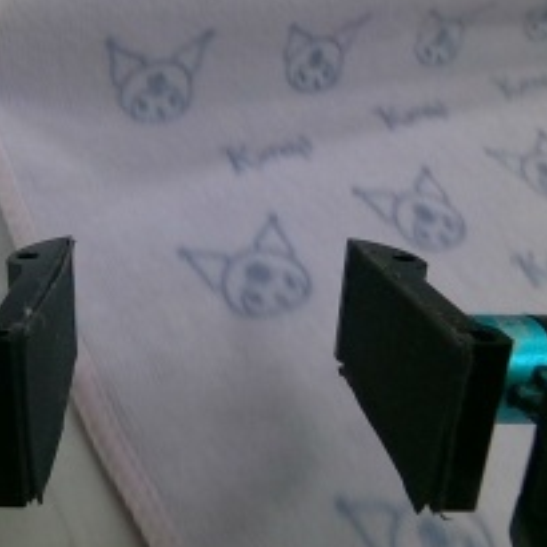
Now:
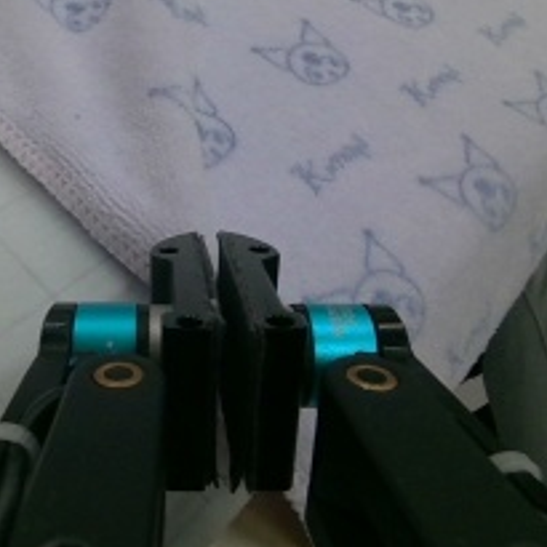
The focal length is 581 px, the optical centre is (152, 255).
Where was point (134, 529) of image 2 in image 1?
on the gripper
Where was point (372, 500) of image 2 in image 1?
on the gripper
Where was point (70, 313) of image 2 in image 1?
on the gripper
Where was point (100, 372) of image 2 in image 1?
on the gripper
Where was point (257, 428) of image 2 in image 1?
on the gripper
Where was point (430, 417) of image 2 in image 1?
on the gripper
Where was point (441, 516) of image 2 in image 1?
on the gripper
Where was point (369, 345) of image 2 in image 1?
on the gripper
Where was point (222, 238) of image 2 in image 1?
on the gripper
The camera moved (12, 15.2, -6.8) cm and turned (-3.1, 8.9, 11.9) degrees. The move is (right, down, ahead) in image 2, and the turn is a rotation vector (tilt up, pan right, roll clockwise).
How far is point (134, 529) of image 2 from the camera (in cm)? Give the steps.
Match in image 1: it moves with the camera, so can't triangulate
Estimated depth ~ 4.9 cm
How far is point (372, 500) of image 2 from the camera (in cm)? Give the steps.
Match in image 1: it moves with the camera, so can't triangulate
Estimated depth ~ 5.9 cm
